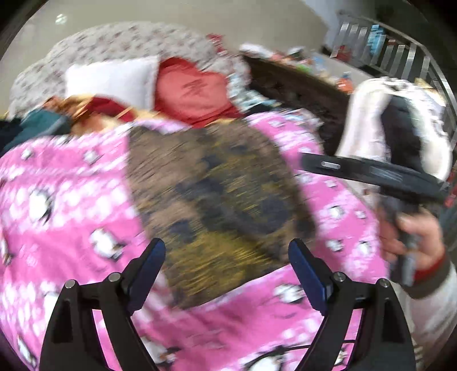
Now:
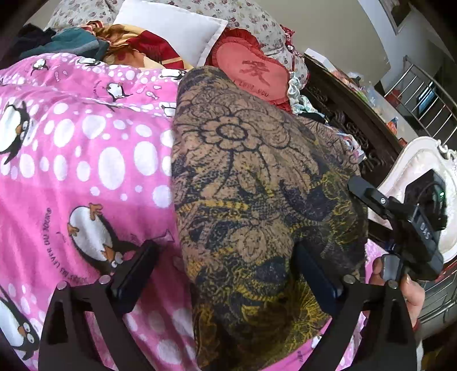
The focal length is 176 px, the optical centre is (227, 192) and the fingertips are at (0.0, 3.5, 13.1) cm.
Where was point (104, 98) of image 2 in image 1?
[84, 166]
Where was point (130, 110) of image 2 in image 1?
[103, 173]
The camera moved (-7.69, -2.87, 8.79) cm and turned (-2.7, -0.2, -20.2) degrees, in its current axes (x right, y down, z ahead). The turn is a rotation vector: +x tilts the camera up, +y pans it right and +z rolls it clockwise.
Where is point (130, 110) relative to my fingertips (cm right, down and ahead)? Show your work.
Same point in image 1: (103, 173)
Lens distortion: too large to triangulate
Depth ≈ 12.2 cm
Right of the camera ≈ -8.3 cm
Down from the camera ≈ -7.0 cm
Offset = (right, down, depth) − fingertips = (-8.3, -7.0, 12.2) − (0.0, 3.5, 13.1) = (-8.3, -10.5, -0.9) cm
Between the fingers? no
